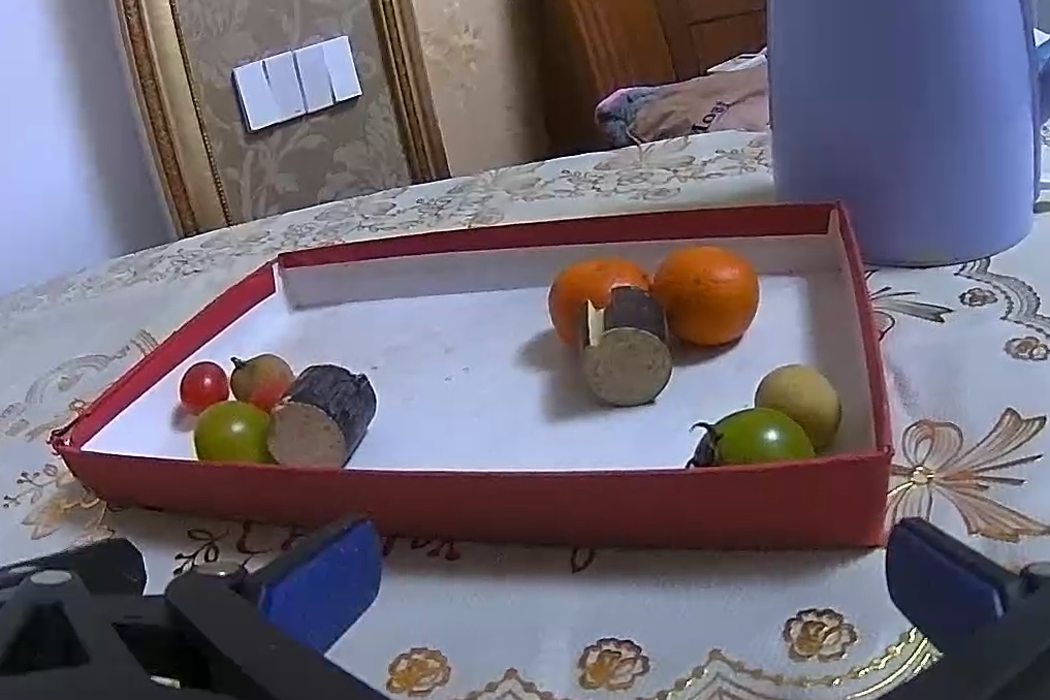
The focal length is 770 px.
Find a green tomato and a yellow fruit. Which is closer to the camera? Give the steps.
Green tomato: pixel (755, 433), depth ≈ 21.3 cm
Yellow fruit: pixel (800, 391), depth ≈ 24.3 cm
Compare the depths: 21.3 < 24.3
Closer to the camera: green tomato
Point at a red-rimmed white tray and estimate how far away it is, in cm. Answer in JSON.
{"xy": [490, 443], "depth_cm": 28.2}
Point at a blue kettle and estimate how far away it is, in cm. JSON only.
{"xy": [910, 84], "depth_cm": 33.8}
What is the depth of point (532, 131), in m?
1.292
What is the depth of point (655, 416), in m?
0.282
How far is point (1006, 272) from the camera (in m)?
0.348
